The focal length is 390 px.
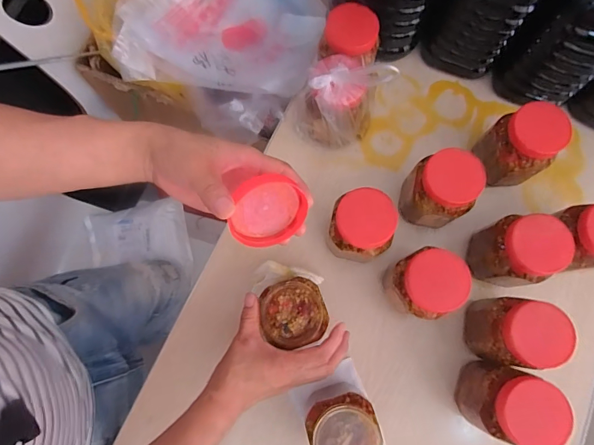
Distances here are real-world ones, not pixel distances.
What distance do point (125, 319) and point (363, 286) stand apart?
364 millimetres

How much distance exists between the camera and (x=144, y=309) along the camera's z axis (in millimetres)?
659

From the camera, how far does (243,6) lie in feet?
2.333

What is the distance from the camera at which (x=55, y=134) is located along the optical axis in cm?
32.9

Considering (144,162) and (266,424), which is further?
(266,424)

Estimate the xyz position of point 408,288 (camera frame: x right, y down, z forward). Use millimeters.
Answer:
(127, 75, 449)

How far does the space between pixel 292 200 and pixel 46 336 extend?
0.358 metres

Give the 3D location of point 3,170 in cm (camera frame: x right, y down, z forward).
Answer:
(-23.9, -4.3, 31.9)

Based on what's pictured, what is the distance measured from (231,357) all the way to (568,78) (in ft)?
1.843

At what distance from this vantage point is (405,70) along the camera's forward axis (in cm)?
63.5

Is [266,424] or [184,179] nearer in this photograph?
[184,179]

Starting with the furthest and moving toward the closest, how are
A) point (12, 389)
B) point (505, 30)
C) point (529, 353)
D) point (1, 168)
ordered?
point (505, 30) → point (529, 353) → point (12, 389) → point (1, 168)

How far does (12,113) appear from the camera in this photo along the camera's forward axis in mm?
323

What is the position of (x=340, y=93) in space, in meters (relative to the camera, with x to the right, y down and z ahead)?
(0.054, -0.157, 0.476)

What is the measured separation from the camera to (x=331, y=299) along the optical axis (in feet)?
1.827

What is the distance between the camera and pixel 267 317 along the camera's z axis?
43.2 centimetres

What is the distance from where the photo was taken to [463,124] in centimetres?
59.8

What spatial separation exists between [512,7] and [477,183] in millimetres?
220

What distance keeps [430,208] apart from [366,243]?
105 mm

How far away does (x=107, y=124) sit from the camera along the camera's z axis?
343 millimetres

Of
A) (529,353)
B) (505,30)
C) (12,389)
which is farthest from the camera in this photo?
(505,30)

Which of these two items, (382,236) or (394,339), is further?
(394,339)

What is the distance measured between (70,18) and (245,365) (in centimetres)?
70.2
